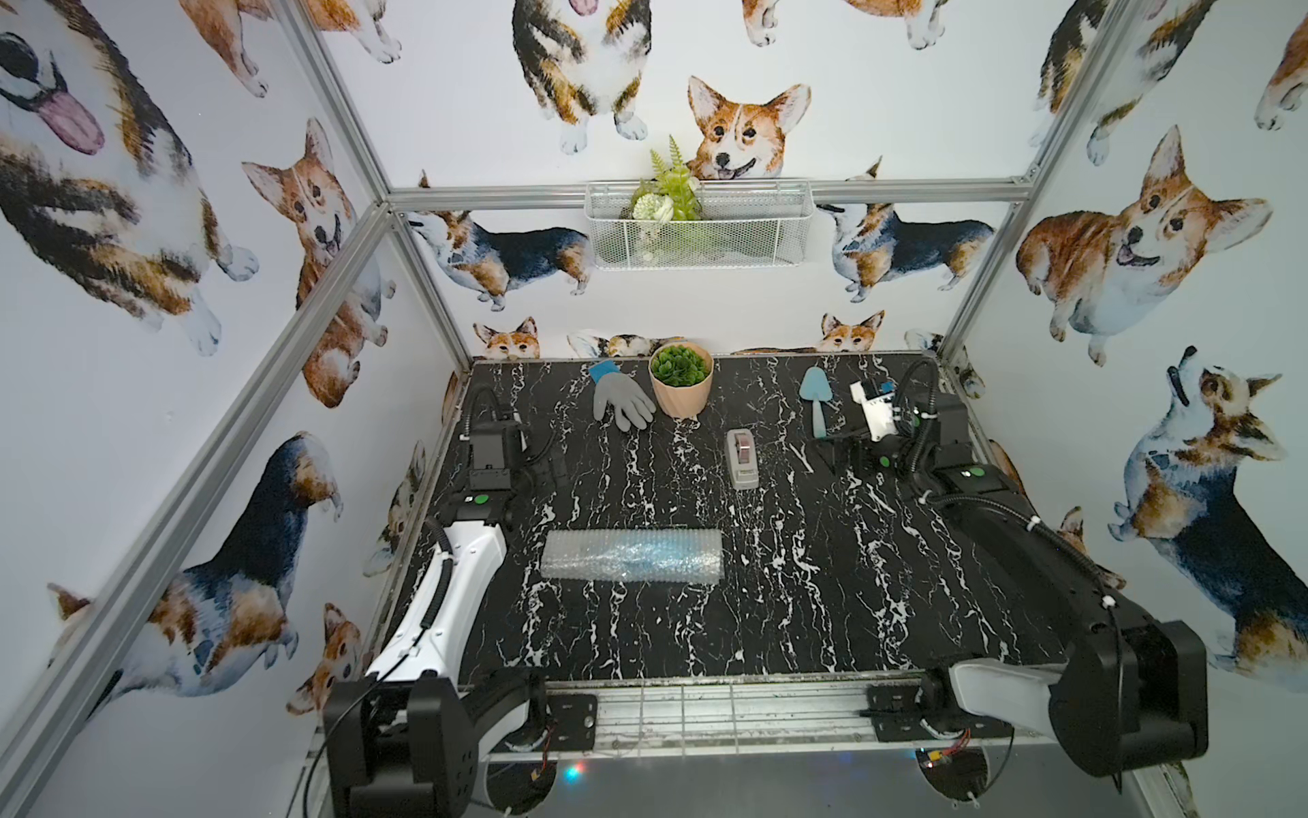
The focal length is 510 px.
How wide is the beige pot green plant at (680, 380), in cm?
12.4
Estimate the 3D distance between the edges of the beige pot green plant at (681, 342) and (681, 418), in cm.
16.5
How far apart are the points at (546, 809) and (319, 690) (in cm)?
38.6
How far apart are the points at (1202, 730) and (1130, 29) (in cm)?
90.6
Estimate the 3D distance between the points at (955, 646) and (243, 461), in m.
1.03
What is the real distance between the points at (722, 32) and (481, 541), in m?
0.80
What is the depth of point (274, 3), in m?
0.70
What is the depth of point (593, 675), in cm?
79.7
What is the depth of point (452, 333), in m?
1.18
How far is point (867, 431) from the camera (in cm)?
74.2
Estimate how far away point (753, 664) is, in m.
0.81
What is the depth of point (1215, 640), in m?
0.66
